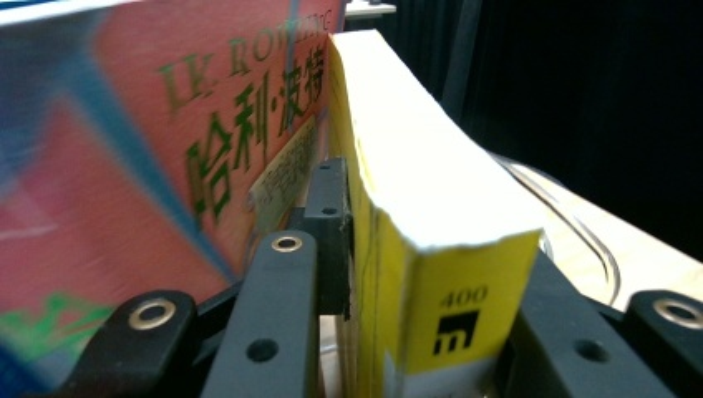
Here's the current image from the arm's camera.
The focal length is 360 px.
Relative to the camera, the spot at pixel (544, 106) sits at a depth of 119.3 cm.
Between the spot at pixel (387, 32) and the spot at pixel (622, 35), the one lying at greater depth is the spot at pixel (387, 32).
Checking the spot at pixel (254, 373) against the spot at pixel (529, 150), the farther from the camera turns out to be the spot at pixel (529, 150).
